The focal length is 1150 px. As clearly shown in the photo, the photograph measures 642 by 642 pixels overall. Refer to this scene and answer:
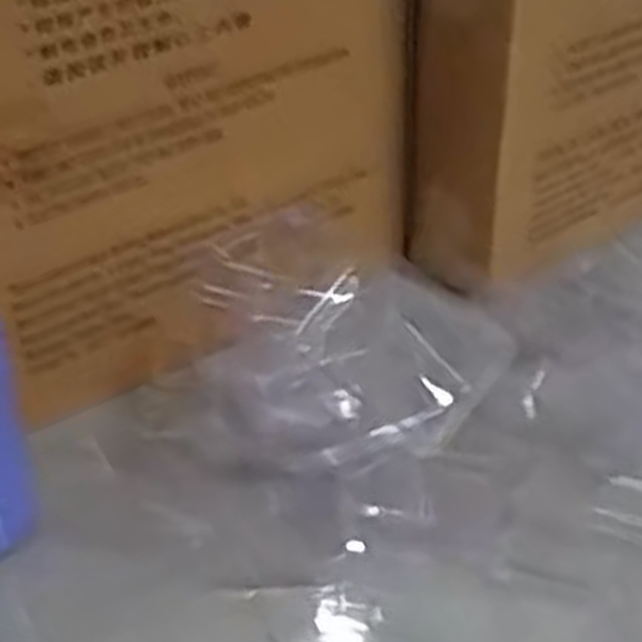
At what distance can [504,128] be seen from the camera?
64.2 cm

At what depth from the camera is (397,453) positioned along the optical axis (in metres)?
0.557

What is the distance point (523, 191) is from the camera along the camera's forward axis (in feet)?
2.206

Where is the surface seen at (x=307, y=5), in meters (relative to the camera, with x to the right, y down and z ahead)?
(-0.007, -0.162, 0.599)

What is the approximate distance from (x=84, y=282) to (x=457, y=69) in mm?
233

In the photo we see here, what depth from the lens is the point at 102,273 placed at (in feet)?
1.967

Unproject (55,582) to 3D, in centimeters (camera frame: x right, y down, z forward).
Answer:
(-12.3, 12.1, 52.9)

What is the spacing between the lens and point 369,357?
23.31 inches

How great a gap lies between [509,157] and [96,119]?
0.776 ft

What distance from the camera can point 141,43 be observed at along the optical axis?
1.795ft

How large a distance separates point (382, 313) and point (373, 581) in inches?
5.69

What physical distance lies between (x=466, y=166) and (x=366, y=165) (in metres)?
0.058

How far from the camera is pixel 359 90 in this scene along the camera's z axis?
0.643m

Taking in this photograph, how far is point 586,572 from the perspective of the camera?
1.714ft

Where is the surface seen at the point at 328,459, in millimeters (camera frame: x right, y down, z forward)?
(4, 67, 559)

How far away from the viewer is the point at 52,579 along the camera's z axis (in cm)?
53.1

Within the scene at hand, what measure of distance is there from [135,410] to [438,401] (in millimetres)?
178

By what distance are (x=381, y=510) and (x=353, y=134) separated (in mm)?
226
